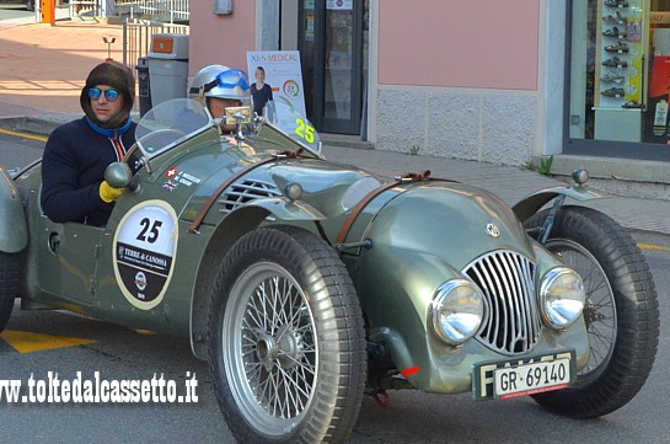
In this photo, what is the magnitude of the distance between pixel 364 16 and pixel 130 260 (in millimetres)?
12204

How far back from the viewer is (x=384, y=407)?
19.3 ft

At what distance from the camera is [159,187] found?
241 inches

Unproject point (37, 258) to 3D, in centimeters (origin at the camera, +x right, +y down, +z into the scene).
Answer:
(-144, 18, 675)

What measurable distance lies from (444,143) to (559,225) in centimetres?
1035

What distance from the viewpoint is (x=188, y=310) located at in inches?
227

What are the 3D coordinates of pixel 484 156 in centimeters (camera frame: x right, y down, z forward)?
(169, -73, 1578)

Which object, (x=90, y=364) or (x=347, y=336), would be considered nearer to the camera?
(x=347, y=336)

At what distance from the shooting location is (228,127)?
6.32m

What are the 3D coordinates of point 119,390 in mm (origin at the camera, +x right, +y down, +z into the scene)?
(-950, 743, 6157)

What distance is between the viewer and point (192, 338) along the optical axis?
18.5 ft

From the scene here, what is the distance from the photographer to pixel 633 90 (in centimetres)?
1486

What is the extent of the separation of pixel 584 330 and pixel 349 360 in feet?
3.59

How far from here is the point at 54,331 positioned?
7.31m

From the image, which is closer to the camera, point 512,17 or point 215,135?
point 215,135

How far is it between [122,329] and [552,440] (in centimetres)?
272

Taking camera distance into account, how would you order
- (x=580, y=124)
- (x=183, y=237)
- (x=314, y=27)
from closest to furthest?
(x=183, y=237)
(x=580, y=124)
(x=314, y=27)

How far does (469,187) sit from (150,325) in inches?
59.8

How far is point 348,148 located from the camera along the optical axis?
57.2ft

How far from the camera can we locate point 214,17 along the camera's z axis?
63.7ft

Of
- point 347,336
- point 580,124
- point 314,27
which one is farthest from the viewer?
point 314,27

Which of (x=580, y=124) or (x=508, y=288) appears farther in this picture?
(x=580, y=124)

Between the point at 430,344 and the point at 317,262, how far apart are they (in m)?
0.50
